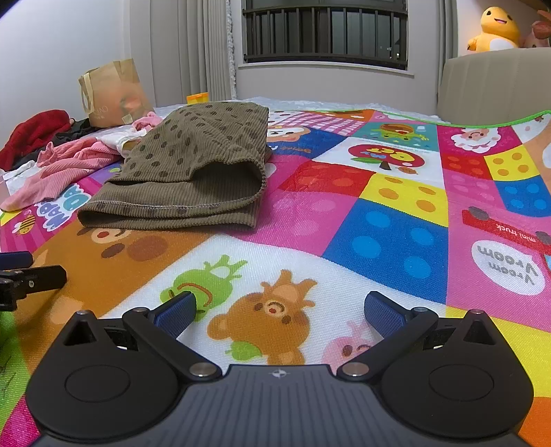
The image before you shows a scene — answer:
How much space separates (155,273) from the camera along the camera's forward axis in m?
0.175

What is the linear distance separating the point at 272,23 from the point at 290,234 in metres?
2.379

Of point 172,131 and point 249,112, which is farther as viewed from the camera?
point 249,112

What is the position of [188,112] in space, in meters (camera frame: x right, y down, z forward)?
(-0.109, -0.141, 0.293)

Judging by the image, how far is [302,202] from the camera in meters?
0.251

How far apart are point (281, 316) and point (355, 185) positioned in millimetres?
186

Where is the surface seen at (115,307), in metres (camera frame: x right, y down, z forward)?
(-0.107, 0.056, 0.143)

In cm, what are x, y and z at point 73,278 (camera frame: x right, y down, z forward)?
(-16.9, 4.4, 16.4)

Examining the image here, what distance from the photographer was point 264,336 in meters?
0.130

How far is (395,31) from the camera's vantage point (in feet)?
4.920

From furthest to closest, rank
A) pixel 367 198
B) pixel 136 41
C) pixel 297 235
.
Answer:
pixel 136 41 > pixel 367 198 > pixel 297 235

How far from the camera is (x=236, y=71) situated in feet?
6.603

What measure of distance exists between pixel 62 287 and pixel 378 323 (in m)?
0.229

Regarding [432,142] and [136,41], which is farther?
[136,41]

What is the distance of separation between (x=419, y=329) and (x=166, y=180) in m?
0.255

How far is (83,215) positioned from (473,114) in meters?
0.990

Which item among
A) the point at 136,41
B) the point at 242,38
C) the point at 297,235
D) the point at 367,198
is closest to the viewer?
the point at 297,235

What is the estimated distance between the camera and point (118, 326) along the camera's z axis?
0.239ft

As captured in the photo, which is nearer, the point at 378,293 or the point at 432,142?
the point at 378,293

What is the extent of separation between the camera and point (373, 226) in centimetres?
21.2

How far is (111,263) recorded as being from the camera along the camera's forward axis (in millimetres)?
180

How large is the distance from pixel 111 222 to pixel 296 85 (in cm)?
208.8

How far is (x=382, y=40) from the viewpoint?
1.593 metres
